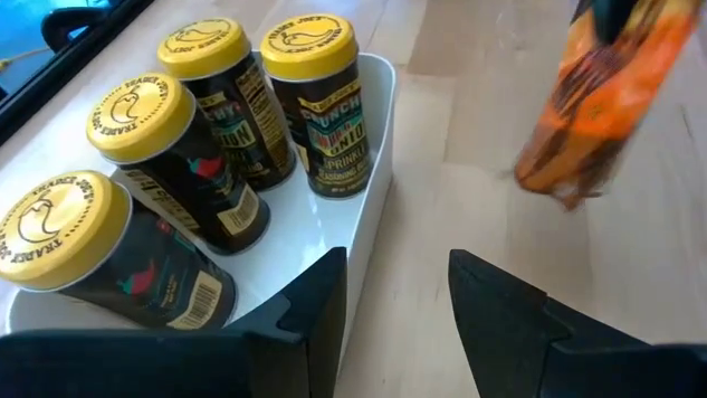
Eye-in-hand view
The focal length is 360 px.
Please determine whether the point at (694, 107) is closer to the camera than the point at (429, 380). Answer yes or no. No
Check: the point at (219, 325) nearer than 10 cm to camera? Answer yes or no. No
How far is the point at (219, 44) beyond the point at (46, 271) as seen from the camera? ~6.3 cm
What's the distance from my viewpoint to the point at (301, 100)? ~18.6 cm
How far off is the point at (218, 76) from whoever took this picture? ~19.3 cm
